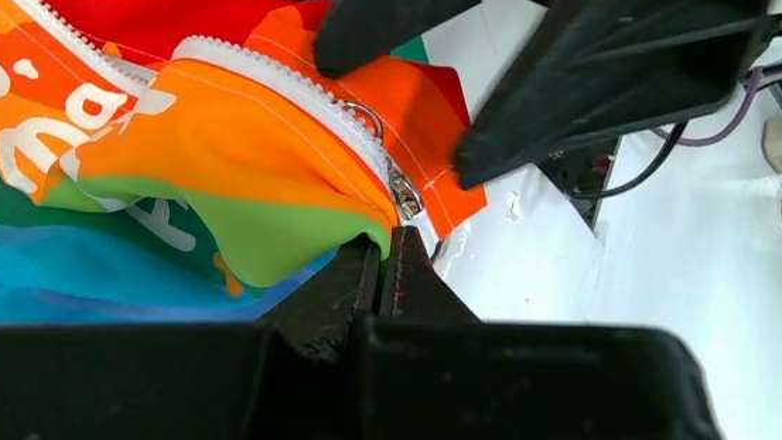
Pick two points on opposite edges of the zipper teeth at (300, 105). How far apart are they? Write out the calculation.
Actual size ≈ 6.6 cm
Edges: (190, 37), (391, 161)
Size in pixels = sqrt((391 - 190)^2 + (161 - 37)^2) = 236 px
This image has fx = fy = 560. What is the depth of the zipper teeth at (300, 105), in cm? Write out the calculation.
Distance = focal length * actual size / size in pixels = 560 * 6.6 / 236 = 15.7 cm
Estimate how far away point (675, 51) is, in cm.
14.3
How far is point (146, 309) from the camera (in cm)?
19.7
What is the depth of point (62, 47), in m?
0.210
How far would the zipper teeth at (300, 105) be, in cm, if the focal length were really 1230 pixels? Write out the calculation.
Distance = focal length * actual size / size in pixels = 1230 * 6.6 / 236 = 34.4 cm
